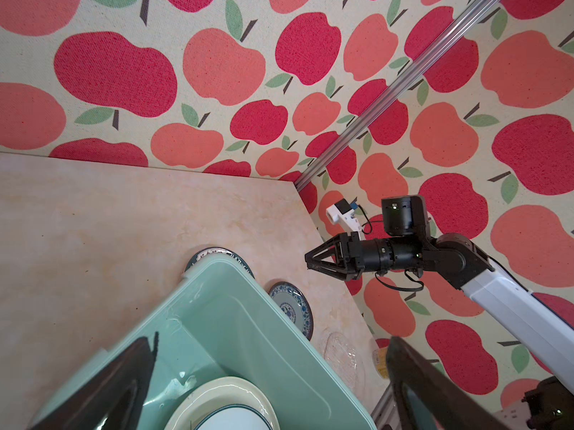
In the wrist camera view, aligning the jaws with the round white plate located at (237, 417) takes a move of 2.0 inches left and 13.8 inches down.
Along the tool axis, the round white plate located at (237, 417) sits beyond the tool tip by 5.4 inches.
